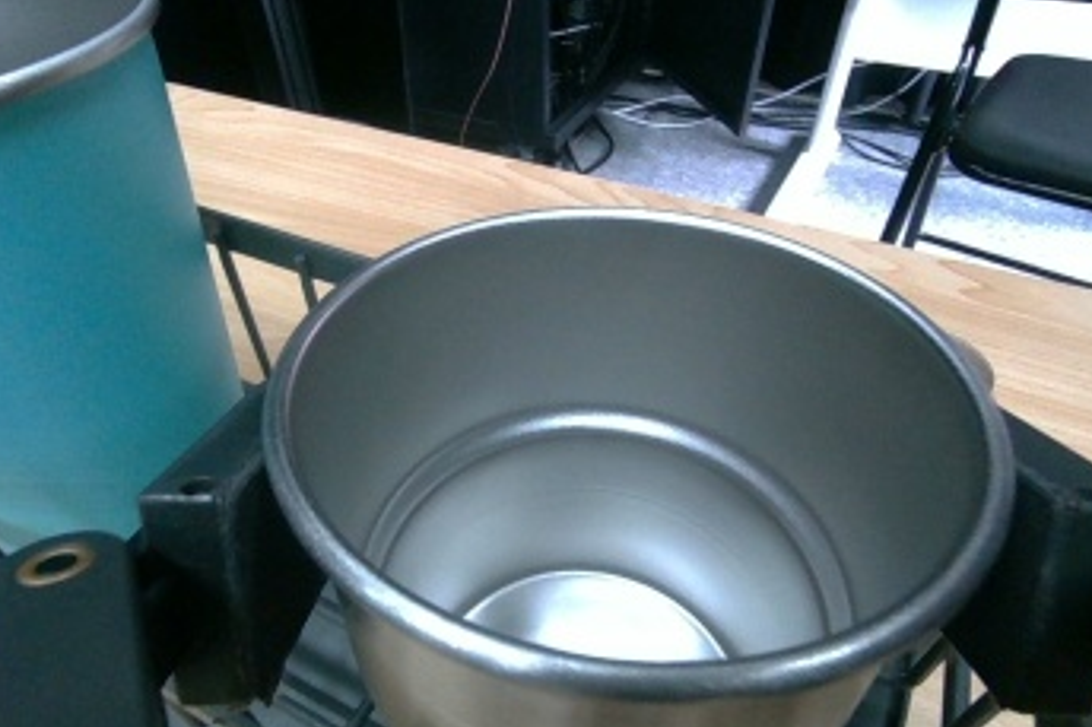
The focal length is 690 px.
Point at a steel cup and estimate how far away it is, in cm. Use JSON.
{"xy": [636, 471], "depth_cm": 13.0}
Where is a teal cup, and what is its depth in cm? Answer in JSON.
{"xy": [11, 293], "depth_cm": 9.9}
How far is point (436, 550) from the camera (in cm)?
12.1
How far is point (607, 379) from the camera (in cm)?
12.5
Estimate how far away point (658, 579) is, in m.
0.13
